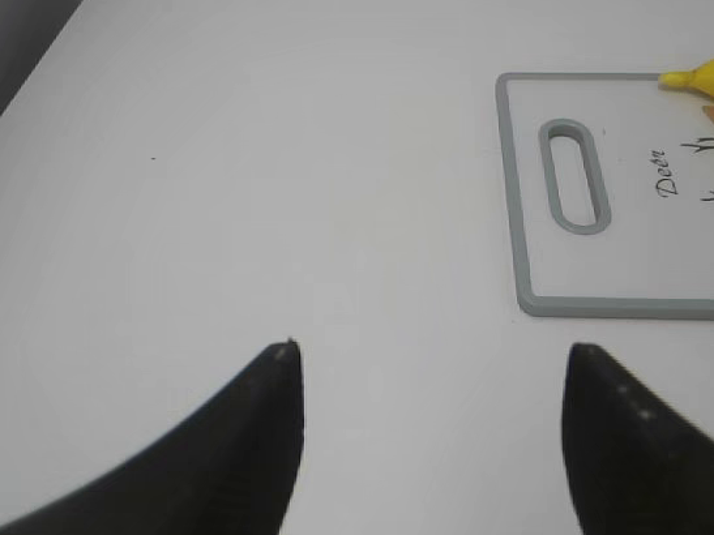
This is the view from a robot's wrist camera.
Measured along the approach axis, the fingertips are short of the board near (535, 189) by 0.329 metres.
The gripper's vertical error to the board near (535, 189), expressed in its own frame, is 0.063 metres down.
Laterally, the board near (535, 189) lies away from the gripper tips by 0.076 metres right.
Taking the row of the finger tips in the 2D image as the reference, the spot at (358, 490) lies below it.
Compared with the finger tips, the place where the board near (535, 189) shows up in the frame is higher.
